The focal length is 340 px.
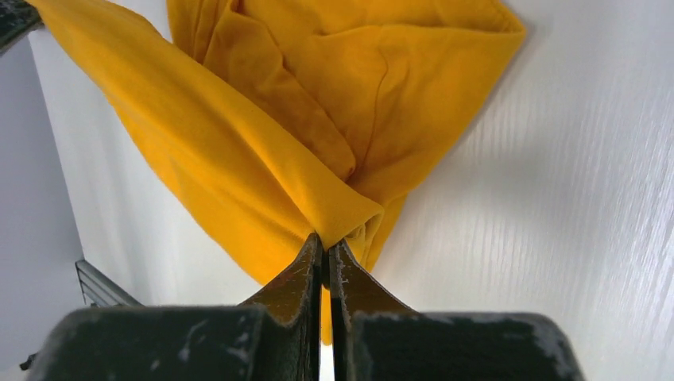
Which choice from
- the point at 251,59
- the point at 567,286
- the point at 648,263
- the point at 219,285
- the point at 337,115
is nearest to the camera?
the point at 648,263

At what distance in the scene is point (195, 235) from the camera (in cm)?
37.4

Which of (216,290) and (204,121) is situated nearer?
(204,121)

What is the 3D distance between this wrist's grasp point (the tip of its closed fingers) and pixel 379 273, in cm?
9.3

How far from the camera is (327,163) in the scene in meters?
0.214

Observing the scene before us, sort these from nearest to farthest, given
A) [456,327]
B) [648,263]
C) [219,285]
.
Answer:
[456,327] < [648,263] < [219,285]

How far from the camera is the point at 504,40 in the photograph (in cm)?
15.0

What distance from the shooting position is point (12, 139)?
0.613m

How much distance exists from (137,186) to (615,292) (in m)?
0.479

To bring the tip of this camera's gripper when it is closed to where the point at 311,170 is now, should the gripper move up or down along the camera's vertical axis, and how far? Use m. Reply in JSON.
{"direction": "up", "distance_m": 0.030}

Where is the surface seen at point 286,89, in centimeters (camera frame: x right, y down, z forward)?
(-3.4, -6.8, 22.7)

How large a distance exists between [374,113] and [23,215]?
767 millimetres

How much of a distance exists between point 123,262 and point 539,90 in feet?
1.978

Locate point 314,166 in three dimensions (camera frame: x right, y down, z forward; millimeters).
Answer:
(-10, -12, 149)

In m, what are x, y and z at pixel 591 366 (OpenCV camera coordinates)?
(0.122, 0.084, 0.163)

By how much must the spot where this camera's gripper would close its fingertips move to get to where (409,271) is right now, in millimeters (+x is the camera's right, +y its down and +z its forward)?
(49, 28, 65)

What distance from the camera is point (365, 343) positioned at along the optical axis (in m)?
0.032

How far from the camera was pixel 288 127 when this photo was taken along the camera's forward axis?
8.93 inches

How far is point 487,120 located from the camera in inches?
6.54

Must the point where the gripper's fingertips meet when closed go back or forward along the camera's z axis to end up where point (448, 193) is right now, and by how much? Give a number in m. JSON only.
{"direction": "forward", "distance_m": 0.038}

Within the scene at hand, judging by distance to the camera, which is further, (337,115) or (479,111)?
(337,115)

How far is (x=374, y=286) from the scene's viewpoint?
0.090 m

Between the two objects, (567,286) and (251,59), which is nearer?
(567,286)

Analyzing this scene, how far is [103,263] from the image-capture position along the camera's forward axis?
0.613 meters

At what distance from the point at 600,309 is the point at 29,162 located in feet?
2.811

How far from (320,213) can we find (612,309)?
138mm

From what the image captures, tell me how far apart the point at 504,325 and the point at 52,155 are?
33.76 inches
